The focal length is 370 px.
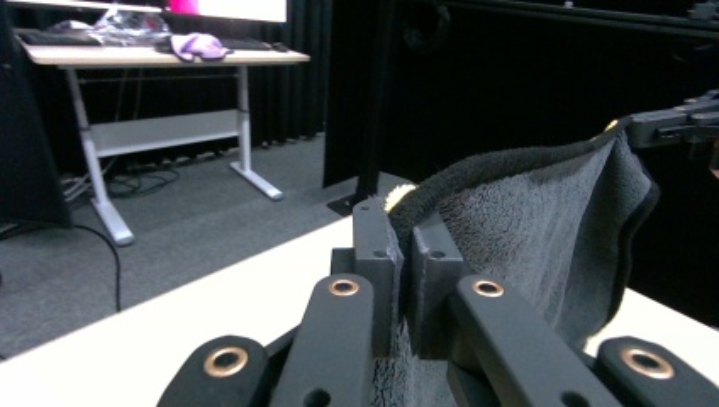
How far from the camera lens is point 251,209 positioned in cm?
197.7

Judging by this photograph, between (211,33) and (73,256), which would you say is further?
(211,33)

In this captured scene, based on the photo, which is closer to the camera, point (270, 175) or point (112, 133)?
point (112, 133)

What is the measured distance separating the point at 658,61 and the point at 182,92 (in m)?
2.156

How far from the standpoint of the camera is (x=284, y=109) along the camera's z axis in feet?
9.260

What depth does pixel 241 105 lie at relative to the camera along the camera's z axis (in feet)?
6.870

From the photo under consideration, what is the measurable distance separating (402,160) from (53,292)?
53.68 inches

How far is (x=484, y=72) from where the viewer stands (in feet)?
3.493

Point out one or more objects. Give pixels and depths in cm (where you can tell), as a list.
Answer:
- purple cloth (195,44): 147.6 cm
- terry cloth (543,229)
- yellow tag (399,197)

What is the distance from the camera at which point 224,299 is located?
442 millimetres

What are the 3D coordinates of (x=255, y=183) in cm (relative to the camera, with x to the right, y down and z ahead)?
(-62.2, -11.8, 219.3)

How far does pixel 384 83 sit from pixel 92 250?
4.570ft

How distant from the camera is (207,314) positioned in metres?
0.419

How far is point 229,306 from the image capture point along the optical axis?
0.434 meters

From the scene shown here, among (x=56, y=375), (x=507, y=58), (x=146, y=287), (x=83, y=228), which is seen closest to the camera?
(x=56, y=375)

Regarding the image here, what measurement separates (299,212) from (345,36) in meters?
0.922

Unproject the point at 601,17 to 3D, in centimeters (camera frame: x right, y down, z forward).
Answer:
(54.7, -42.2, 82.7)

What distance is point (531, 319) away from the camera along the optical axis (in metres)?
0.061
